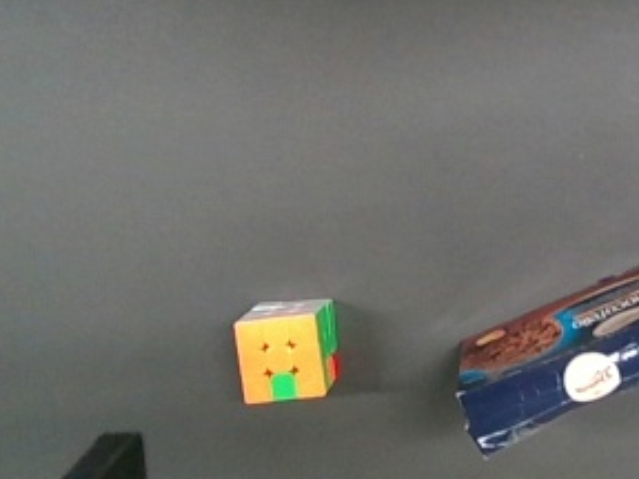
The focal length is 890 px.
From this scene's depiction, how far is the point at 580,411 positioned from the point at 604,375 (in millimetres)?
125

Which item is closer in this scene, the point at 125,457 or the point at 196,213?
the point at 125,457

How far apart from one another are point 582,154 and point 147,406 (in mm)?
365

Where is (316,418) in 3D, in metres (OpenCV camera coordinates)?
(-0.001, 0.128, 0.659)

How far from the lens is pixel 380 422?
0.65 meters

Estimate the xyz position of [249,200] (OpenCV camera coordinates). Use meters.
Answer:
(-0.049, -0.028, 0.639)

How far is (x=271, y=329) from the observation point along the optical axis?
23.29 inches

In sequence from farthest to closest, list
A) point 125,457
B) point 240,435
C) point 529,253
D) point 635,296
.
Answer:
point 240,435 > point 529,253 > point 635,296 > point 125,457

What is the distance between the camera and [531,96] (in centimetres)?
59.6

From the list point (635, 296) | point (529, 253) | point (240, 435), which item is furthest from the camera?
point (240, 435)

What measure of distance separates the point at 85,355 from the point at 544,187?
0.35 metres

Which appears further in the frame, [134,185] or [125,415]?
[125,415]

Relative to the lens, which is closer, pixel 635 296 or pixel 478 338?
pixel 635 296

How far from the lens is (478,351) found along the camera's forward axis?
0.60 m

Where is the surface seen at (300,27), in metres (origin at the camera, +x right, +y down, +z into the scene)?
(-0.014, -0.148, 0.614)

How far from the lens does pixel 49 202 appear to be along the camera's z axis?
2.184ft

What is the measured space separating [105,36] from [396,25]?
205 millimetres

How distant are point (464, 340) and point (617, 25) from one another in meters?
0.25

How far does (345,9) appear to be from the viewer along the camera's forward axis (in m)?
0.61

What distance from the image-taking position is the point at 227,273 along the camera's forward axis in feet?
2.14

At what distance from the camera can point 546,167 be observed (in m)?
0.60

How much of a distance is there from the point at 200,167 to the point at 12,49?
15.7 cm

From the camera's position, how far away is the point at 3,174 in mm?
668
